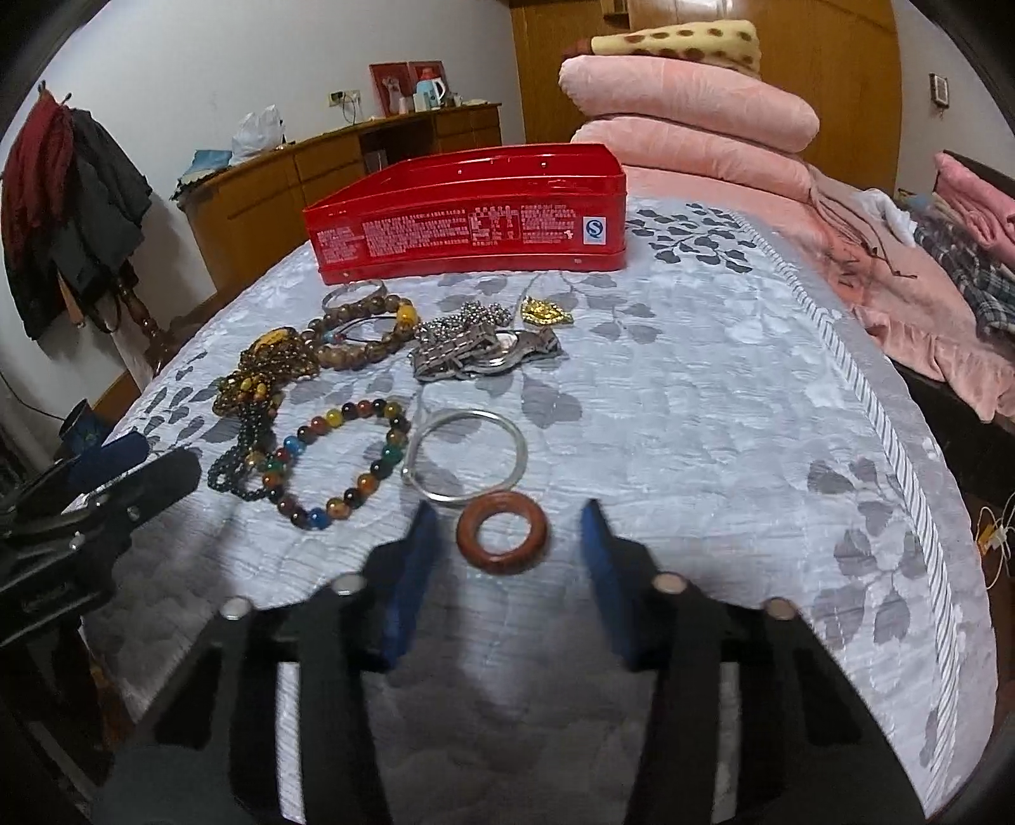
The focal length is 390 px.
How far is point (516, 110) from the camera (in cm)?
299.5
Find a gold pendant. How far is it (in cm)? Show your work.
Pixel: (544, 313)
Edges: (521, 309), (573, 318)
Apparent span = √((573 - 521)² + (318 - 309)²) = 53 px
Physical span ≈ 2.9 cm
Distance from the camera = focal length × physical span / apparent span = 390 × 2.9 / 53 = 21.3 cm
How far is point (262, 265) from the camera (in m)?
1.27
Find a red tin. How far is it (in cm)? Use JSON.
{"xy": [467, 216], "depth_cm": 23.3}
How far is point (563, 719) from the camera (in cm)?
7.8
